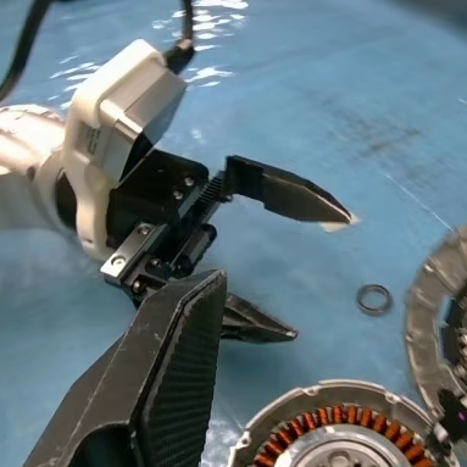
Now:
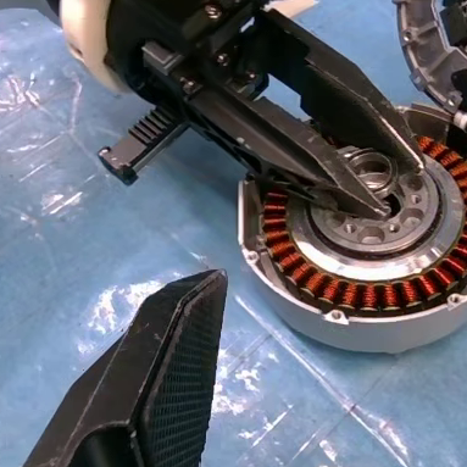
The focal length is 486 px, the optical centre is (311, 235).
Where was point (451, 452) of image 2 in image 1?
out of view
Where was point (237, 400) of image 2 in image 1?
out of view
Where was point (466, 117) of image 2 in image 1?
[444, 432]
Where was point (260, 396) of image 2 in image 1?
out of view
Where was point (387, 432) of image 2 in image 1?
out of view
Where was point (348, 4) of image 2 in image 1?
[388, 228]
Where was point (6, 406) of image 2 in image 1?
out of view
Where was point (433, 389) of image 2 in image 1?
out of view
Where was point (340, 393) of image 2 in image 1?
out of view
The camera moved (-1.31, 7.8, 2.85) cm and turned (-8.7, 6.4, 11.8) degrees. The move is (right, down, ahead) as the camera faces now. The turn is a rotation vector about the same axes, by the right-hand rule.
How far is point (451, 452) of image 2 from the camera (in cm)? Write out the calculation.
In image 1: out of view, so can't triangulate
Depth ≈ 14.3 cm
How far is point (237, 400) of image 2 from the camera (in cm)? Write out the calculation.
In image 1: out of view, so can't triangulate
Depth ≈ 15.9 cm
